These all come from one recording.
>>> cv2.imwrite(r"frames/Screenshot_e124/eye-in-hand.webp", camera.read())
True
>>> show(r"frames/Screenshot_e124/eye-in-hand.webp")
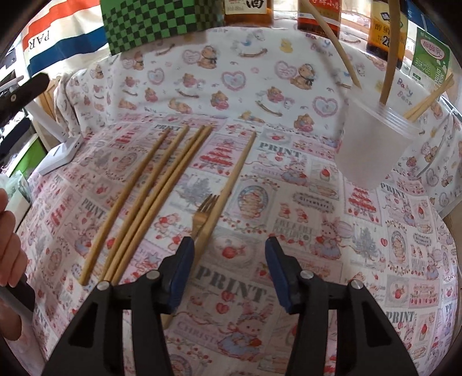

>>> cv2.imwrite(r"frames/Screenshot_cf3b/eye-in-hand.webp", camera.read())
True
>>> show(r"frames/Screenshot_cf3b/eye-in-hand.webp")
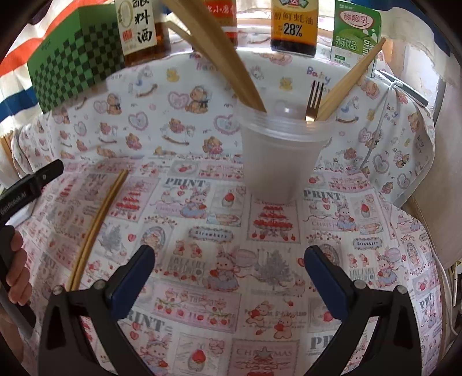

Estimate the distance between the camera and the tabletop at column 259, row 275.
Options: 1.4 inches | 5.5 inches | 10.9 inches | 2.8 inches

5.5 inches

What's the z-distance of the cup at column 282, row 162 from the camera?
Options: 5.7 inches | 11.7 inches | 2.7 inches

5.7 inches

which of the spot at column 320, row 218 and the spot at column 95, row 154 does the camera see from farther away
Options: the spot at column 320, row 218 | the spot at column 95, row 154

the spot at column 95, row 154

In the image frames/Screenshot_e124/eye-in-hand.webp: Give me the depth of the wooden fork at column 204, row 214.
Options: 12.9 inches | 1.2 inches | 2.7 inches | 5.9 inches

5.9 inches

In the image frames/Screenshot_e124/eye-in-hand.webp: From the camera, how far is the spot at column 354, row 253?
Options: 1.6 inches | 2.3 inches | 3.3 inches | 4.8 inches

4.8 inches

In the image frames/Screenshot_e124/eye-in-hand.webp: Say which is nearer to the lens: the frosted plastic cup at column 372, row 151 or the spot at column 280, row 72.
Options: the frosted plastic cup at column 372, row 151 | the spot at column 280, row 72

the frosted plastic cup at column 372, row 151

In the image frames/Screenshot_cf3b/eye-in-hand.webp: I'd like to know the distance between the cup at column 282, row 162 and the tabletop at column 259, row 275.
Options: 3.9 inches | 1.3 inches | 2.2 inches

3.9 inches

